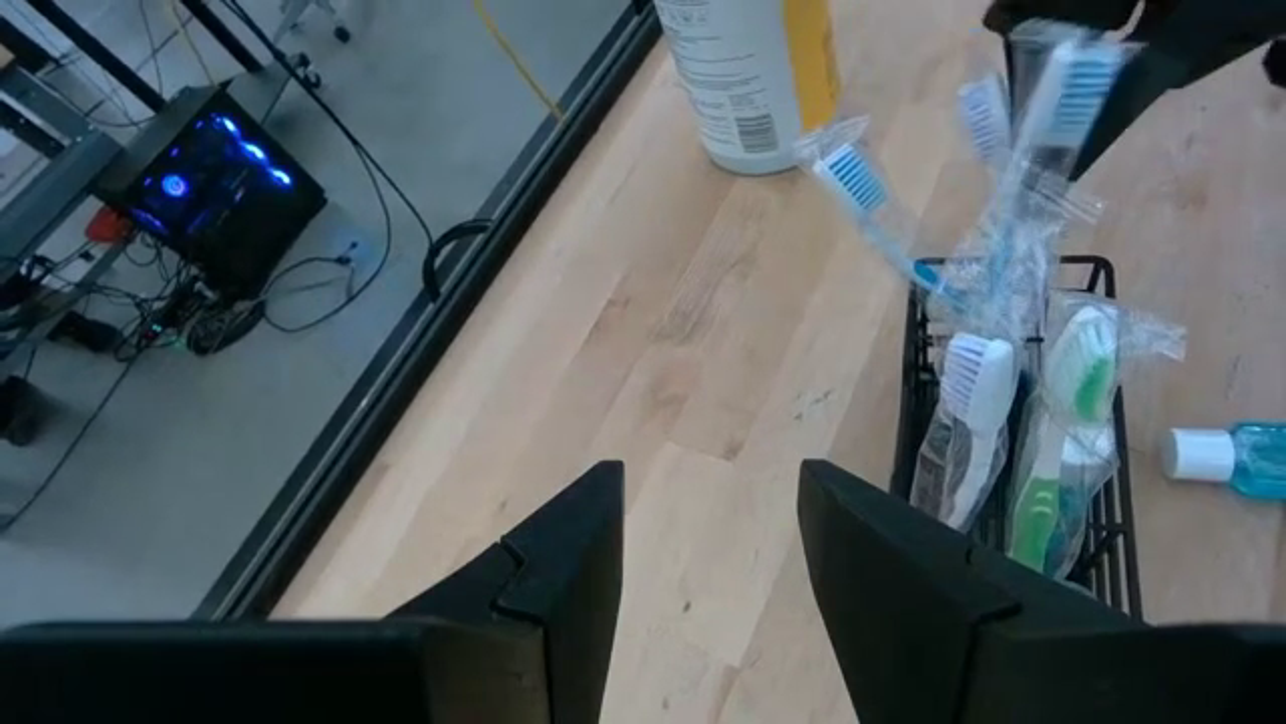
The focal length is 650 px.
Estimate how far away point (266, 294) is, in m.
2.15
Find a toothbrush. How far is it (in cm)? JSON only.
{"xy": [979, 373], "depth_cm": 16.4}
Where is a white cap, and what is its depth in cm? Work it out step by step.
Position in the image: (1198, 453)
Edges: (1195, 480), (1200, 428)
Size in pixels = sqrt((1200 - 1195)^2 + (480 - 428)^2) = 52 px
Actual size: about 2.3 cm
Depth = focal length * actual size / size in pixels = 650 * 2.3 / 52 = 28.7 cm
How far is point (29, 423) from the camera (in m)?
2.26
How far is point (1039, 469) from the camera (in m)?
0.17
